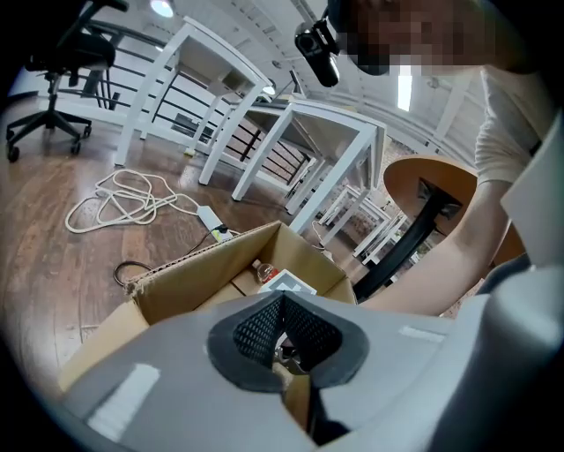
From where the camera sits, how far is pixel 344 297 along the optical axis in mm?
325

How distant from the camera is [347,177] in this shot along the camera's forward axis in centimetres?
93.9

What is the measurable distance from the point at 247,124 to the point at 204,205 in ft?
5.885

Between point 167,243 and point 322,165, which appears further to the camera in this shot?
point 322,165

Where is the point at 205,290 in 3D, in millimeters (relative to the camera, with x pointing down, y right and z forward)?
(135, -157, 243)

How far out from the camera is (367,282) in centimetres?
103.6

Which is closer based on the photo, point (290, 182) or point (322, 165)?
point (322, 165)

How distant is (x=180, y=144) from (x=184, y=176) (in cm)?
101.2

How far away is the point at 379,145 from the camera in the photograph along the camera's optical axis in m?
0.488

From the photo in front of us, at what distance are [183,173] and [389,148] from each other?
11.042ft

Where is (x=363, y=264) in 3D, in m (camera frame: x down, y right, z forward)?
(0.570, 1.245, 1.771)

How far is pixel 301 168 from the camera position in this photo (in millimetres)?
3093

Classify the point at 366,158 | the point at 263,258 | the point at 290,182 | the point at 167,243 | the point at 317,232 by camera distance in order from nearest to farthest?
1. the point at 167,243
2. the point at 263,258
3. the point at 366,158
4. the point at 317,232
5. the point at 290,182

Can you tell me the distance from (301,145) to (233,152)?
1116 mm

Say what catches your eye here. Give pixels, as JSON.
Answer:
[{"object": "round wooden table", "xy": [441, 186]}, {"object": "coiled white cable", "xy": [133, 199]}]

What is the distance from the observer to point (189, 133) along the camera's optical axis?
1339 millimetres

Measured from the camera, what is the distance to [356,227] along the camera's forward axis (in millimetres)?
2408

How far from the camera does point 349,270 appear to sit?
1.168 meters
